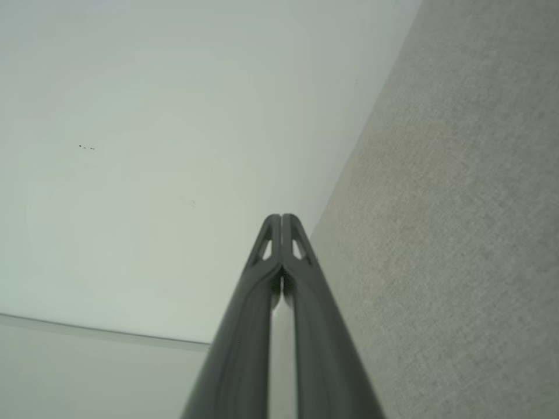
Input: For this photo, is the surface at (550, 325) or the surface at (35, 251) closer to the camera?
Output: It looks like the surface at (550, 325) is nearer.
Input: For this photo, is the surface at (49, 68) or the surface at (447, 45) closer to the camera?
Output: It looks like the surface at (447, 45) is nearer.
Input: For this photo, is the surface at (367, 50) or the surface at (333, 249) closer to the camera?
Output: It looks like the surface at (333, 249) is nearer.
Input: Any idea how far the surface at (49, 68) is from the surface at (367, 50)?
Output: Just about 0.58 metres.
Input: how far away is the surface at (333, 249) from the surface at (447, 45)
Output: It comes to 0.26 metres.
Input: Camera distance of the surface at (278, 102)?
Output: It's roughly 0.57 metres from the lens.
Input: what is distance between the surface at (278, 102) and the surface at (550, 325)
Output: About 0.54 metres.
